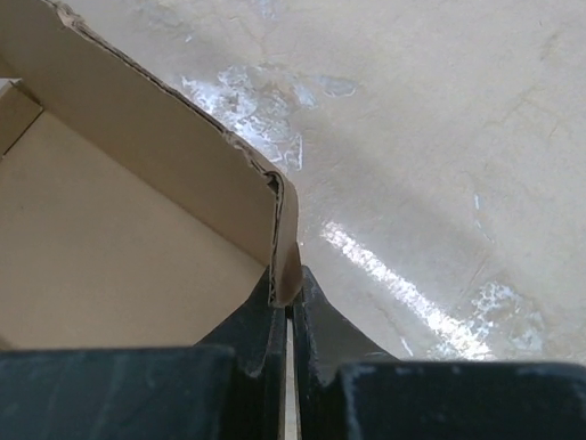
Prompt: Which is nearer to us in this shot, point 151,258 or point 170,416?
Response: Point 170,416

Prompt: how far away is point 403,139 from the camera in this shot
Report lengths in inches. A rough figure will do.
Response: 11 inches

Prompt: Is the gap between the camera and point 390,376 smaller than 0.67 inches?
Response: No

Prompt: In this image, is point 480,43 over 7.4 inches away from the camera?
Response: Yes

Prompt: Camera-to-point 480,290 range? Report lengths in inches. A rough figure will do.
Response: 11 inches

Prompt: Range to point 185,94? Report lengths in inches. A rough figure will do.
Response: 12 inches

Prompt: What's the straight distance from point 390,376 over to point 480,43? Report lengths in inches. A rough figure will do.
Response: 12 inches

